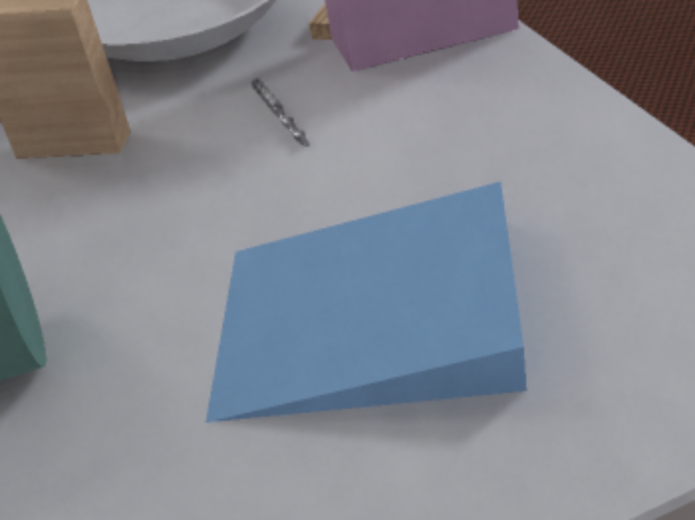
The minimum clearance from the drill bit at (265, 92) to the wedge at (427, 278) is 6.8 cm.
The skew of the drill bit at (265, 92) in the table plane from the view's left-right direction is 67°.
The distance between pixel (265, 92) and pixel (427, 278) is 17.1 cm.
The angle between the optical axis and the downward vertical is 54°.
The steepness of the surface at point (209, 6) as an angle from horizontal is 1°.
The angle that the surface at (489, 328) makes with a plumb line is 80°.
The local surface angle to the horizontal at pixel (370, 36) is 90°.
